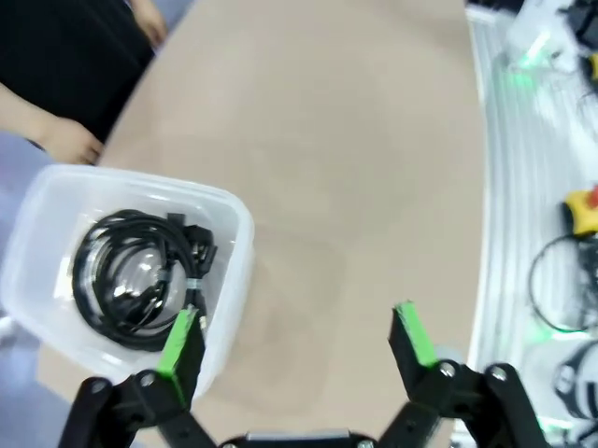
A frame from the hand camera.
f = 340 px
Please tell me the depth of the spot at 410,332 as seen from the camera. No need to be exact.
4 inches

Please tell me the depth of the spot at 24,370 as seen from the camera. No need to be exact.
49 inches

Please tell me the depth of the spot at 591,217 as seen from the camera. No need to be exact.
18 inches

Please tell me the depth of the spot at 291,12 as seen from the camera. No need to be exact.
22 inches

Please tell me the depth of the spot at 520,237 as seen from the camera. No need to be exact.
21 inches

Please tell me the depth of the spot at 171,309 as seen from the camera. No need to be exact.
15 inches

